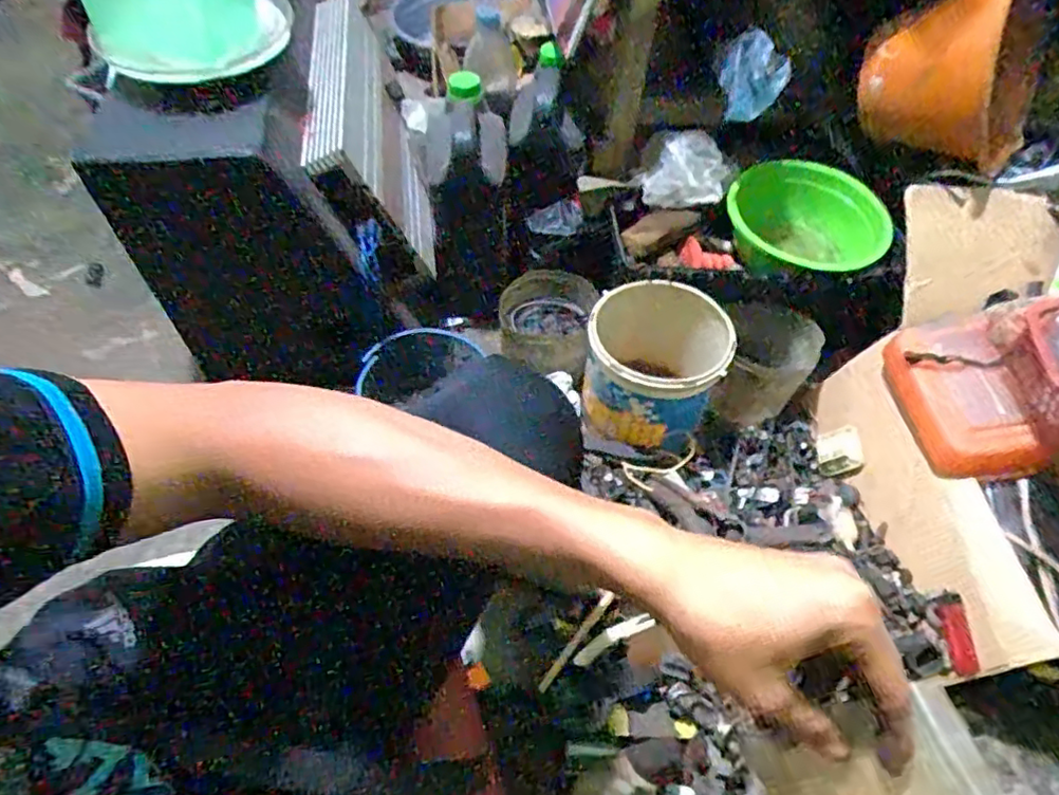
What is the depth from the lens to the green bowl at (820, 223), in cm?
93.9
